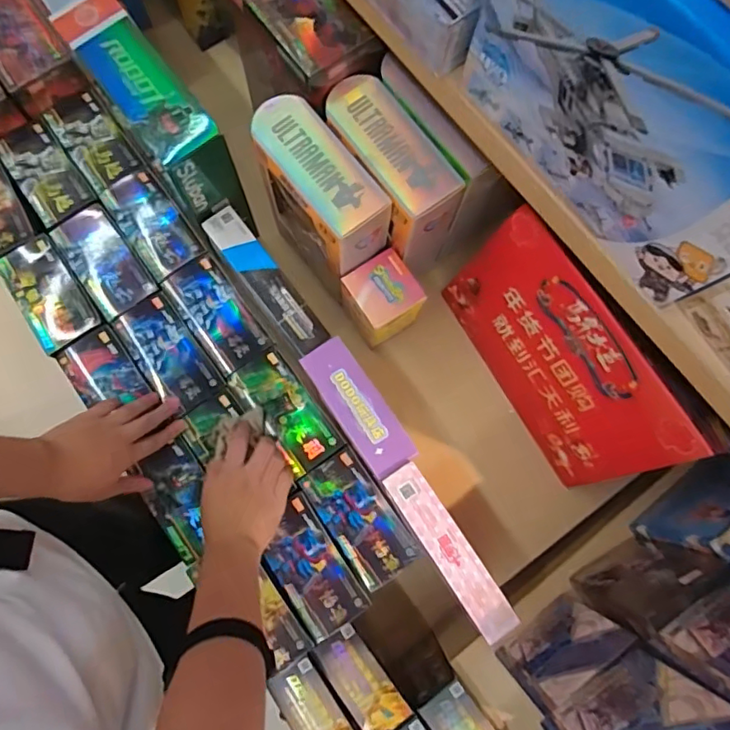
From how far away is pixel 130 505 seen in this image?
2.865 ft

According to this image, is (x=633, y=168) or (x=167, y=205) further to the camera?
(x=167, y=205)

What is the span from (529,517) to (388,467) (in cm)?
23.2

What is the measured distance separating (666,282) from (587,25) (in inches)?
6.17

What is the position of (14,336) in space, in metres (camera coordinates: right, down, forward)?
(-1.134, -0.090, 1.643)

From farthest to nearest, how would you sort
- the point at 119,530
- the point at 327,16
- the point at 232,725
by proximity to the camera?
the point at 119,530, the point at 327,16, the point at 232,725

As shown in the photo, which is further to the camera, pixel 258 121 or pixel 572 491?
pixel 572 491

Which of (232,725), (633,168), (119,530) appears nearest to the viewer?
(633,168)

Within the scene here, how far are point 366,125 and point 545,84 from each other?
243 millimetres

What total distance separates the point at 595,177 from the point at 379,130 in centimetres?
25.9

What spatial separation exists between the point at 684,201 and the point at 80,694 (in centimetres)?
46.5

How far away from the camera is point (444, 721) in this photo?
1.942 ft

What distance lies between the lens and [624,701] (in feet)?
1.414

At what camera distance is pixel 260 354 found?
64.3cm

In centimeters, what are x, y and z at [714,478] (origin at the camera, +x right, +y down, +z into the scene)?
(39.1, 12.8, 62.2)

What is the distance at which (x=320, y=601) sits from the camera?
1.940 ft

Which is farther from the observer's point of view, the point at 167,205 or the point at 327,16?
the point at 167,205

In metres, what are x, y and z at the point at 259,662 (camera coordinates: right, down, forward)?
(-0.080, 0.224, 0.397)

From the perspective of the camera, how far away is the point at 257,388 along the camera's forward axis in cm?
63.1

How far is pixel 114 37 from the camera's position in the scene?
0.512 metres

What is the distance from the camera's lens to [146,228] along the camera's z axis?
664 millimetres

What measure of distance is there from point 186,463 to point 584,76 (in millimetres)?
535

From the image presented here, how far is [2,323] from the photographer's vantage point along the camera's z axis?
1.619 meters
